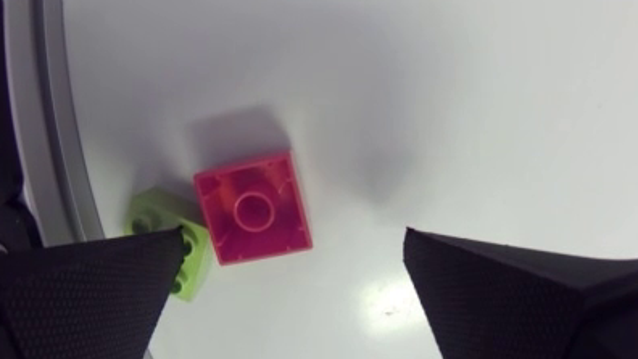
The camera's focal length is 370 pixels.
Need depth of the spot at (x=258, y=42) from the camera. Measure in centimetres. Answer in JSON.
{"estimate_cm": 12.4}

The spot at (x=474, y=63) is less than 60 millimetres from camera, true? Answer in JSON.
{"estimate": false}

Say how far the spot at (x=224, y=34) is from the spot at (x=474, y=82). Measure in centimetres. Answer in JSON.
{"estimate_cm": 9.6}

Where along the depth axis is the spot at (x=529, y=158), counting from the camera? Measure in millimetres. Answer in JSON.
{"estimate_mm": 134}

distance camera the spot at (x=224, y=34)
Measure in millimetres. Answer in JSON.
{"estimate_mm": 123}

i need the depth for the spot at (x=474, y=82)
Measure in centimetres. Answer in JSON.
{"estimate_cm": 12.8}

